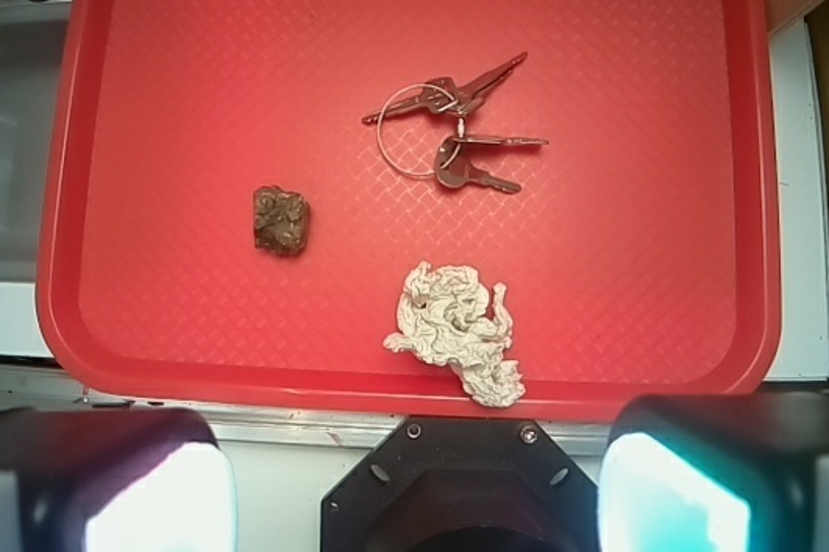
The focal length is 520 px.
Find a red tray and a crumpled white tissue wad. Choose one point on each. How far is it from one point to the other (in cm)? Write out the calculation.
Red tray: at (155, 345), depth ~ 29.4 cm
Crumpled white tissue wad: at (458, 329), depth ~ 26.0 cm
Offset across the image ~ 17.1 cm
Depth offset = 29.4 - 26.0 = 3.4 cm
Straight-line distance = sqrt(offset across the image**2 + depth offset**2) = sqrt(17.1**2 + 3.4**2) = 17.4 cm
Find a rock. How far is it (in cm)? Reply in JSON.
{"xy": [281, 222], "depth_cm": 28.6}
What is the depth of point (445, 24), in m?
0.30
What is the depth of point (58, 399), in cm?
29.6
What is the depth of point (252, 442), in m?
0.29
